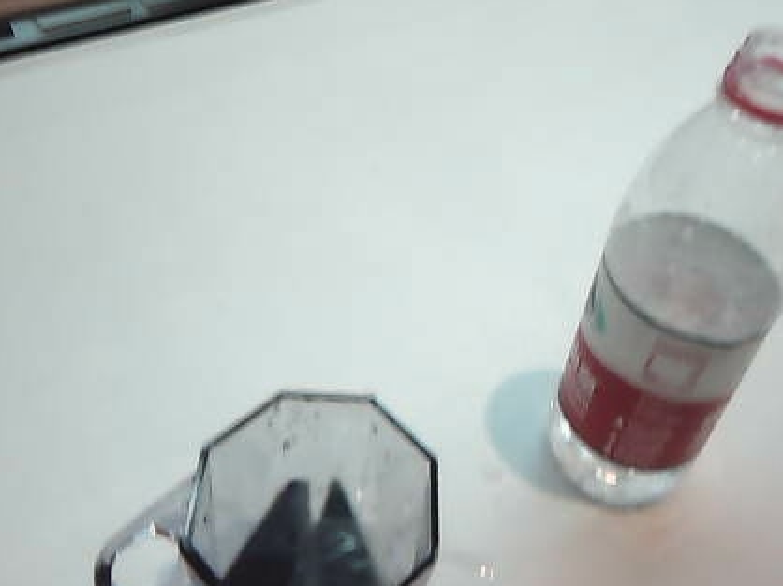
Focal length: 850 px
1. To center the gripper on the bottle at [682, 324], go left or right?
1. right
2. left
1
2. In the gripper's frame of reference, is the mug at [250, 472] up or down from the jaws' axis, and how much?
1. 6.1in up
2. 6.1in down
2
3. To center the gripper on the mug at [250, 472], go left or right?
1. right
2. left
2
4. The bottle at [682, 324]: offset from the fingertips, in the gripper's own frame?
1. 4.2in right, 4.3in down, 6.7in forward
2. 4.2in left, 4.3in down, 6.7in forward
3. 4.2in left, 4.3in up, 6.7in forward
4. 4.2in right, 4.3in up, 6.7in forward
1
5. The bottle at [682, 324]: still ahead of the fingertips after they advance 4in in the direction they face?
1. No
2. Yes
2
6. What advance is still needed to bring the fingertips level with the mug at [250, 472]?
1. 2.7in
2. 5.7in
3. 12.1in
2
